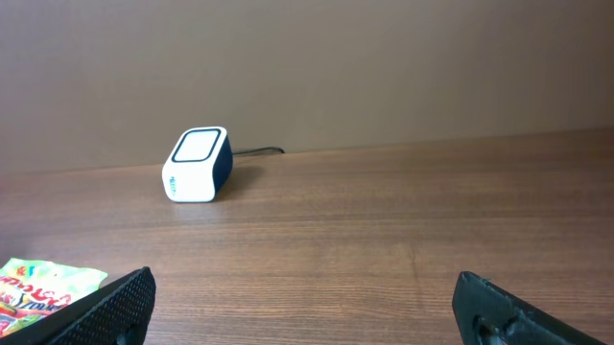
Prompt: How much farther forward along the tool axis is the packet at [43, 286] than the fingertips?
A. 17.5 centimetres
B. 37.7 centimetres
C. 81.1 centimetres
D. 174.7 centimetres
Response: A

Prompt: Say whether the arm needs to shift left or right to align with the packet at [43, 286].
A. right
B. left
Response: B

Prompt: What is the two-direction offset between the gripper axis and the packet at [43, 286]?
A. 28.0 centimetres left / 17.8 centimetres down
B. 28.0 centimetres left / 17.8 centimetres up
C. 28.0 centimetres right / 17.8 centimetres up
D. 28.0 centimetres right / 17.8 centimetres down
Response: A

